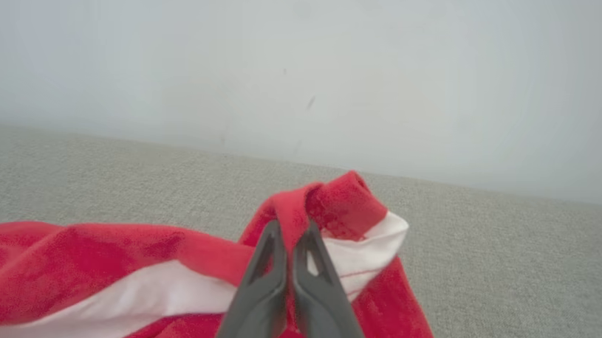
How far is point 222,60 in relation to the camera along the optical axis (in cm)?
42.9

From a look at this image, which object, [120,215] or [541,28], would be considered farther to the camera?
[541,28]

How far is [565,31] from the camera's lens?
346 millimetres

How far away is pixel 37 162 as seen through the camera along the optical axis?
0.257m

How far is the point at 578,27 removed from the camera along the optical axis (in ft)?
1.120

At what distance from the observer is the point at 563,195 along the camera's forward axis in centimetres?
42.6

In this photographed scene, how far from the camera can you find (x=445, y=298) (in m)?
0.185

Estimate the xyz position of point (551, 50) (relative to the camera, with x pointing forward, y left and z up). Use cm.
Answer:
(35.7, -24.7, 11.7)

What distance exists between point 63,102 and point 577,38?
0.615 meters

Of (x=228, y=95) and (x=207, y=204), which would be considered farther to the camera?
(x=228, y=95)

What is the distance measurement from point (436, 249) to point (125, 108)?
43.5 cm

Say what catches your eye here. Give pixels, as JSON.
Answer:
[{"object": "garment", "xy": [52, 281]}]

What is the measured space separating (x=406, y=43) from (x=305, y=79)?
115mm

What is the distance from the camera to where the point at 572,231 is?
0.252 m

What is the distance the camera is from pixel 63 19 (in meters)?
0.440

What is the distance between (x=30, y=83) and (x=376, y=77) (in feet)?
1.525

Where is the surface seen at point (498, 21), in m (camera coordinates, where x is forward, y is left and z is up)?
(0.355, -0.191, 0.143)

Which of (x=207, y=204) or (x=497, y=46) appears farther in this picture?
(x=497, y=46)
